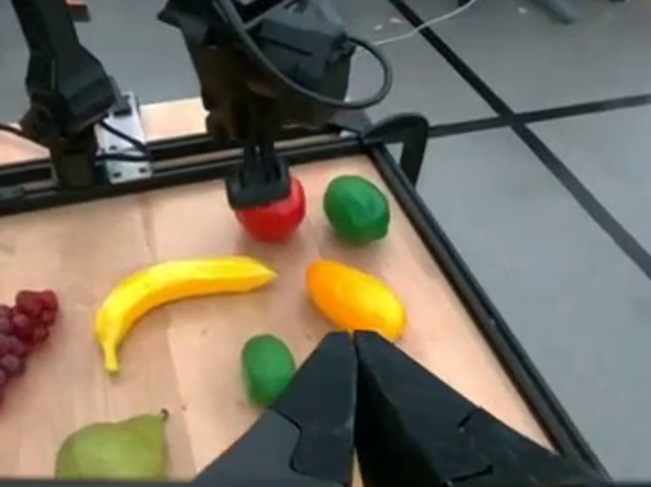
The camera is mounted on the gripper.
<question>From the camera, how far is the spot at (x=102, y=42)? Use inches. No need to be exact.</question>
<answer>About 102 in</answer>
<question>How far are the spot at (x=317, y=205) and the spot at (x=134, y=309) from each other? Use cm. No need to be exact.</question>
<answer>About 26 cm</answer>
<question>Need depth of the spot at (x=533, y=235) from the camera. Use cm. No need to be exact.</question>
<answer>About 196 cm</answer>
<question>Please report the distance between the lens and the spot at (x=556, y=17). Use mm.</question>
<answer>About 3088 mm</answer>
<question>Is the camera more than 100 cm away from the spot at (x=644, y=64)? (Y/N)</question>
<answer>Y</answer>
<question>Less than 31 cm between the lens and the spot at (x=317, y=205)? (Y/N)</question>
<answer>N</answer>
